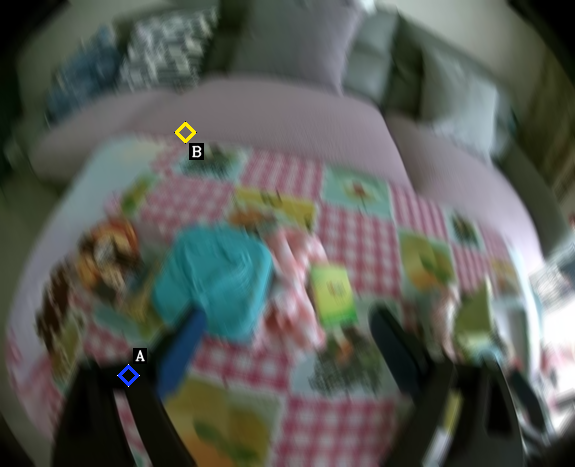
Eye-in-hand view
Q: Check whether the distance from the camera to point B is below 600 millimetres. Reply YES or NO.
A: YES.
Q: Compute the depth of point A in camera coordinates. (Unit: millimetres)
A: 55
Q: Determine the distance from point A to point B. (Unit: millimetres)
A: 475
